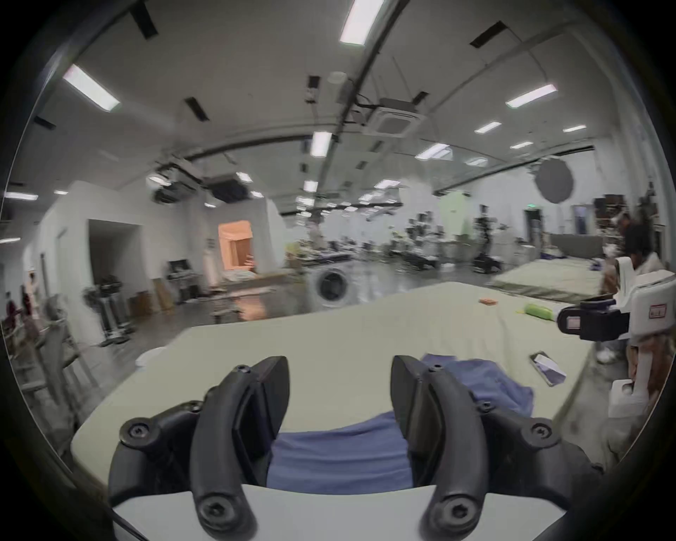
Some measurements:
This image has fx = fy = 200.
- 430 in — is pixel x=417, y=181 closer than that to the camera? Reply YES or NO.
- YES.
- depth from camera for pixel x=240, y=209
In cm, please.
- Close to 657.6 cm.
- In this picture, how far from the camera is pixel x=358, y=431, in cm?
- It's about 34.2 cm away.
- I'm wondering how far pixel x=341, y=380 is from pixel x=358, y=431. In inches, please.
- Around 8.1 in, point to point.
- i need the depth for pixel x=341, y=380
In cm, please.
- Looks like 54.5 cm.
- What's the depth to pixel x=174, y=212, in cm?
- 504.3 cm or so.
